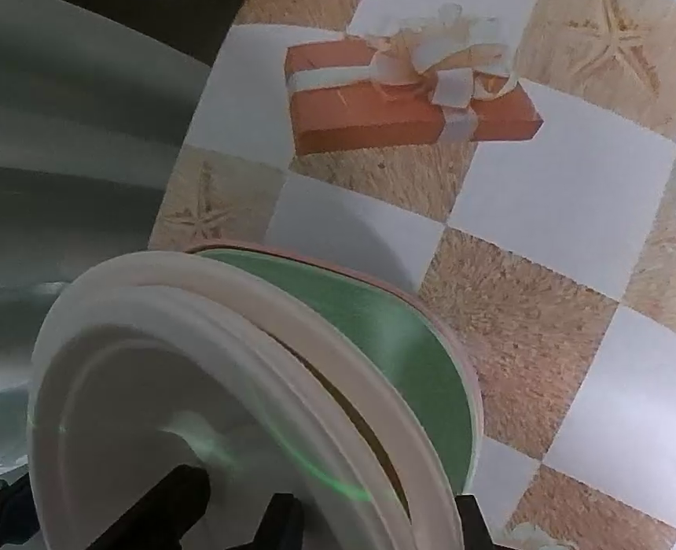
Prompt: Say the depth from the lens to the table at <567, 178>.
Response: Roughly 0.139 meters from the viewpoint.

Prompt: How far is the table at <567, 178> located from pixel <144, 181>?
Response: Best guess: 0.510 meters.

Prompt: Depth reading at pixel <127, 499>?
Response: About 0.126 meters from the camera.

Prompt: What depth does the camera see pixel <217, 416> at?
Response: Estimated at 0.122 meters.

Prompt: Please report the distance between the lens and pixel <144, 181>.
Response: 0.543 meters.

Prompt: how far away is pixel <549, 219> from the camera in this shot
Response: Roughly 0.142 meters from the viewpoint.

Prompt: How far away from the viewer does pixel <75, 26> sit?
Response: The camera is 0.357 meters from pixel <75, 26>.

